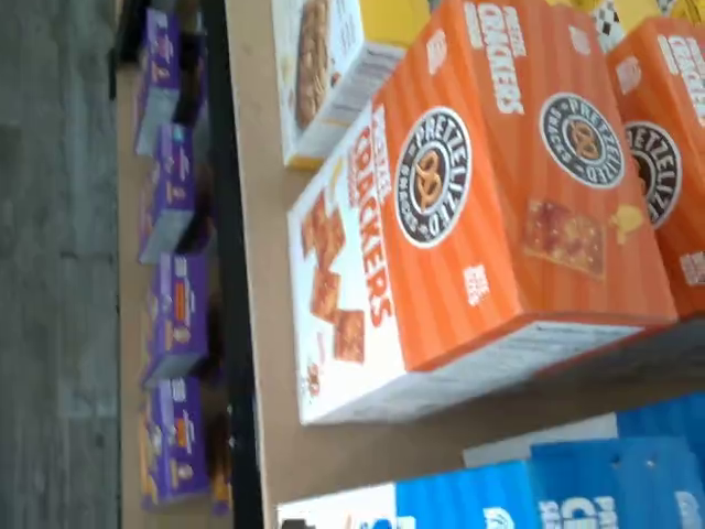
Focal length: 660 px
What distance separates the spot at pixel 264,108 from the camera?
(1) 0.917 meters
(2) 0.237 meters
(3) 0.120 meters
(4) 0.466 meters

4

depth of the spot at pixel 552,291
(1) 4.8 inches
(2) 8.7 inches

2

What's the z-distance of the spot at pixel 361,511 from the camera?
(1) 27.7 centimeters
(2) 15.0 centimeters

1

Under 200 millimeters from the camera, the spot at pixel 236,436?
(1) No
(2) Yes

1

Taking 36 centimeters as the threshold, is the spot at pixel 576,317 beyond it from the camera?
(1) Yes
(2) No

2

